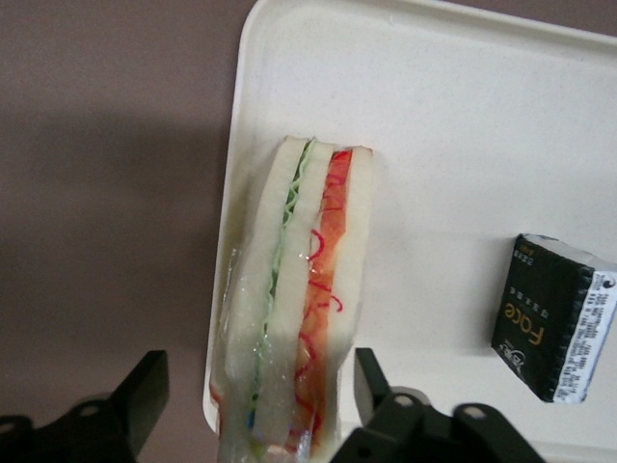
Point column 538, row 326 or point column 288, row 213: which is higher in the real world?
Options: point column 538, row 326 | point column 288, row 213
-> point column 288, row 213
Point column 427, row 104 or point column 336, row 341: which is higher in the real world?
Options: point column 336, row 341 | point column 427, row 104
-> point column 336, row 341
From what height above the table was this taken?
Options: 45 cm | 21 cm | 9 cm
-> 21 cm
